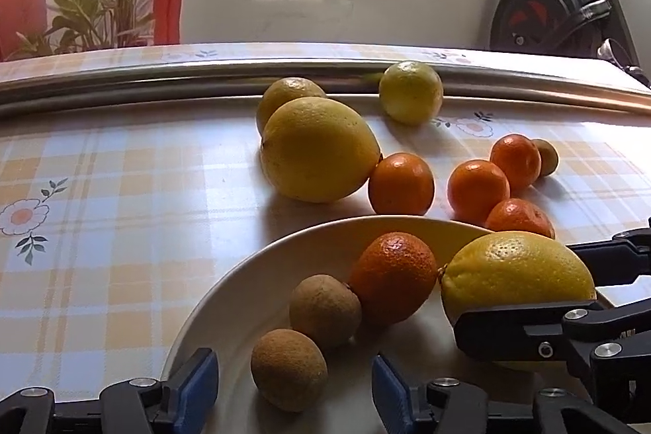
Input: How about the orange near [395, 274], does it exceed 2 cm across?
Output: yes
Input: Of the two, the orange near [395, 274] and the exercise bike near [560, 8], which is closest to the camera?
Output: The orange is nearer.
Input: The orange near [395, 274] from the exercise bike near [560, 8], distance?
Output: It comes to 129.1 cm.
